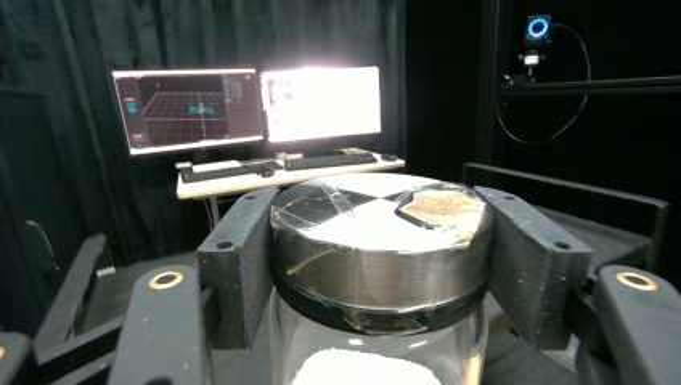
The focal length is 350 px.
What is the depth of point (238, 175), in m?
1.641
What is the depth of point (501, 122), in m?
1.338
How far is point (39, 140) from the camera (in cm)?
154.2
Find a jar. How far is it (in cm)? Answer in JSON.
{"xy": [384, 235], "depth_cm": 7.5}
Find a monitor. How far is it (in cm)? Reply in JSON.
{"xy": [190, 108], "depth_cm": 179.2}
